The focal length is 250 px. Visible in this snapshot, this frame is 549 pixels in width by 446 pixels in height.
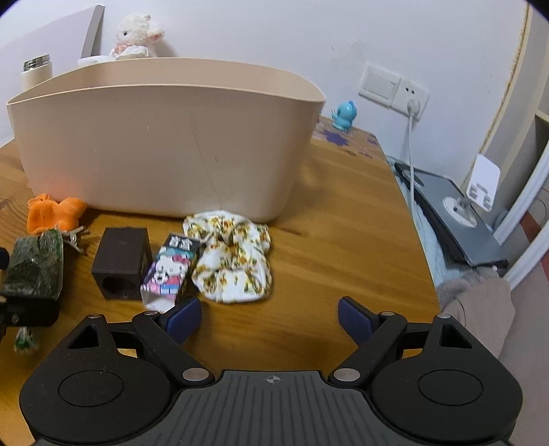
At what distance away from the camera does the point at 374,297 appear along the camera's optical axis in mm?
201

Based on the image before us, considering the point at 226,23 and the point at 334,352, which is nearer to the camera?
the point at 334,352

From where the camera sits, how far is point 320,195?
0.296 m

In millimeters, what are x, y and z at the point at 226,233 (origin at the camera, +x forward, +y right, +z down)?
(192, -35, -6)

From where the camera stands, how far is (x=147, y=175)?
6.87 inches

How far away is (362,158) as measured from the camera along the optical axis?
426 millimetres

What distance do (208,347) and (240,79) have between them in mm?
319

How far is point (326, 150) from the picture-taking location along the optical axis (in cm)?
41.0

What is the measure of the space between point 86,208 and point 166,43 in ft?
1.942

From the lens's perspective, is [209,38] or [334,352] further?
[209,38]

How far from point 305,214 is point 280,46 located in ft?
1.604

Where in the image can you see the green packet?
(34, 268)

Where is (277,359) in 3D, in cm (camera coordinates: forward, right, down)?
(14.9, 0.3, 7.4)

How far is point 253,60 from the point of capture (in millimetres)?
515

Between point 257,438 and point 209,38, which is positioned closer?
point 257,438

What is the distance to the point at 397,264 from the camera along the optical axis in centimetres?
23.7

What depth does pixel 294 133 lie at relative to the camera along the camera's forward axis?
16.8cm

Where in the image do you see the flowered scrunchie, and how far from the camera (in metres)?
[233,261], 0.182 metres

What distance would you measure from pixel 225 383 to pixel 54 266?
0.534ft
